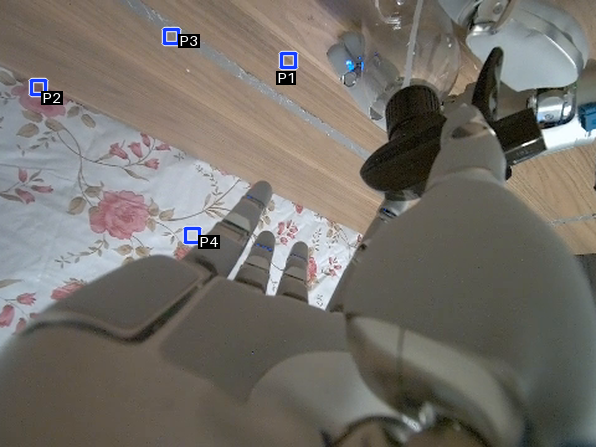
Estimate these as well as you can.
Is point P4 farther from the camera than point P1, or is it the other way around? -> Point P4.
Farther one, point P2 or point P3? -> Point P2.
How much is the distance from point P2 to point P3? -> 29.6 centimeters.
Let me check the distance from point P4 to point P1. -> 36.4 centimeters.
